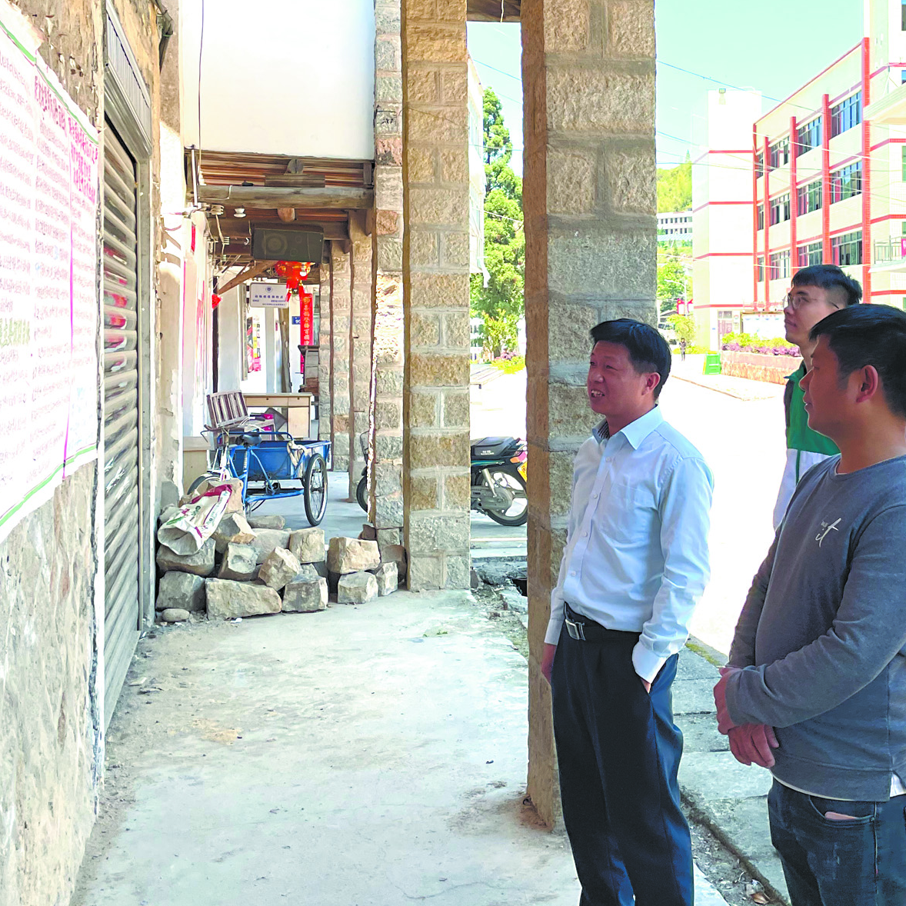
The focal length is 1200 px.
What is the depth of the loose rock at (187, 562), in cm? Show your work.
Opposite edges: (155, 559), (215, 558)
Physical size: about 35.2 cm
Apparent size = sqrt((215 - 155)^2 + (559 - 558)^2) = 60 px
Distance = focal length * physical size / apparent size = 1200 * 35.2 / 60 = 704.0 cm
